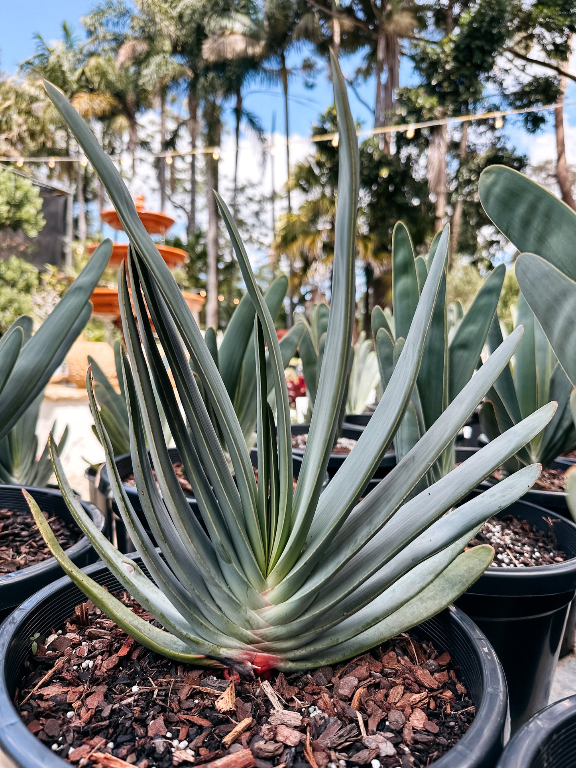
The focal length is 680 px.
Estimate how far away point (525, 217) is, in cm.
51.9
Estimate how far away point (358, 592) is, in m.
0.51
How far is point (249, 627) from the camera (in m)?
0.52
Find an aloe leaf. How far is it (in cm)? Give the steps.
Position in the image: (334, 335)
Edge pixels: (272, 584), (334, 58)
Size in pixels = sqrt((334 - 272)^2 + (584 - 58)^2) = 530 px
Physical size ≈ 38.3 cm
Depth = focal length * physical size / size in pixels = 680 * 38.3 / 530 = 49.1 cm
